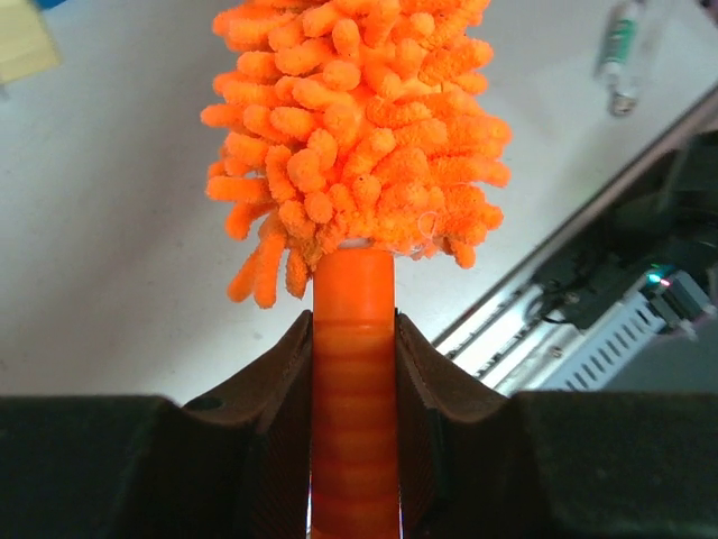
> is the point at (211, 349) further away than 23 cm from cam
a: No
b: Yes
b
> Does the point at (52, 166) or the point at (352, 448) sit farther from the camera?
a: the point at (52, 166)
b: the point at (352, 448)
a
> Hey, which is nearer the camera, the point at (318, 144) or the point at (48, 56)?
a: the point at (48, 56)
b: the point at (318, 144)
b
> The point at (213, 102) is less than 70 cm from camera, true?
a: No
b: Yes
b
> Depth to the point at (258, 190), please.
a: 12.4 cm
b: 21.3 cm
a
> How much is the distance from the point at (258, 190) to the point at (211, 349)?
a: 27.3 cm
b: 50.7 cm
a
